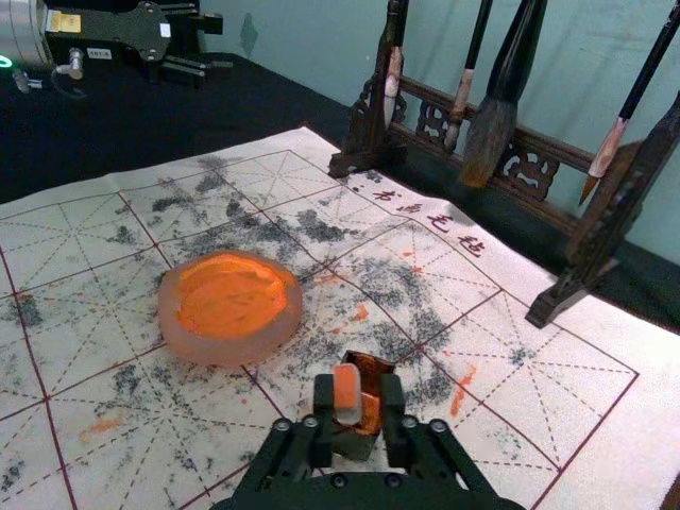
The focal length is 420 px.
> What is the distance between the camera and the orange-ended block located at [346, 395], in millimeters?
152 millimeters.
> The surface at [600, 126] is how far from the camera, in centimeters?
37.8 centimeters.
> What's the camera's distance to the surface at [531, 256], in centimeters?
35.8 centimeters.
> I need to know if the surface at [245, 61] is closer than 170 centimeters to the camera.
Yes.
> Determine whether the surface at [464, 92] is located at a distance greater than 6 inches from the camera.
Yes.
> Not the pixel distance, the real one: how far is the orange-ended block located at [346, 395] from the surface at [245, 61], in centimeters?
78.4 centimeters.
